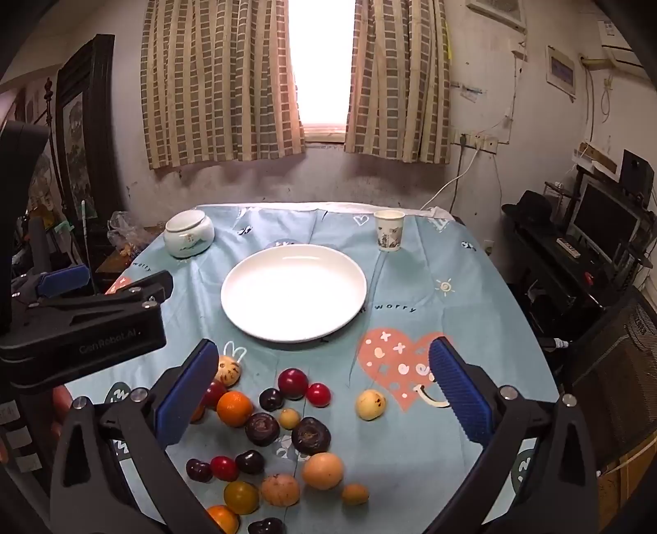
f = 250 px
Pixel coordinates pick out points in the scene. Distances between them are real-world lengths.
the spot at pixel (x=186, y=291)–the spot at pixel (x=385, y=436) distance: 44.1 centimetres.
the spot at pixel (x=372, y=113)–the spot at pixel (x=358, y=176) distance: 33.7 centimetres.
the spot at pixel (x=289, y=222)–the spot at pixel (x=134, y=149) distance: 129.4 centimetres.
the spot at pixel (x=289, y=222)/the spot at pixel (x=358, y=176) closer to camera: The spot at pixel (x=289, y=222).
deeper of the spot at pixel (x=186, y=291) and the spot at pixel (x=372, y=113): The spot at pixel (x=372, y=113).
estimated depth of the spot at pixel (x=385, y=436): 25.1 centimetres.
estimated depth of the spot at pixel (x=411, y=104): 78.1 centimetres.
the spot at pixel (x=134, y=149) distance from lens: 108.5 centimetres.
